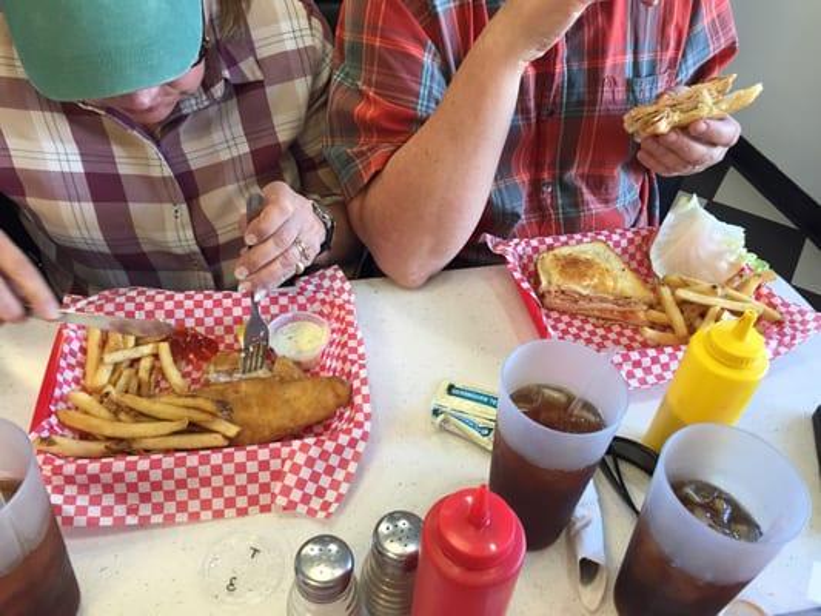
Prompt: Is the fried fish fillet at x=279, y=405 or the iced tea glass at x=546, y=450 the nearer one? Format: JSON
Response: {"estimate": "iced tea glass"}

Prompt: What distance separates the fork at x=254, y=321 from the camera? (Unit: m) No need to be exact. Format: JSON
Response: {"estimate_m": 1.00}

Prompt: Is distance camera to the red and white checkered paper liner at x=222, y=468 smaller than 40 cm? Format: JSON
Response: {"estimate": false}

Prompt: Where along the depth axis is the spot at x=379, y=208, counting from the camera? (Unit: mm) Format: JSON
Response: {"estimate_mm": 1088}

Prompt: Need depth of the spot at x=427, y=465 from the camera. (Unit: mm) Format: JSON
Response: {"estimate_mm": 905}

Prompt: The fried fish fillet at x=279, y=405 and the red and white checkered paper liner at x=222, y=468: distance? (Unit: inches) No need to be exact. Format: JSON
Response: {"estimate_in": 3}

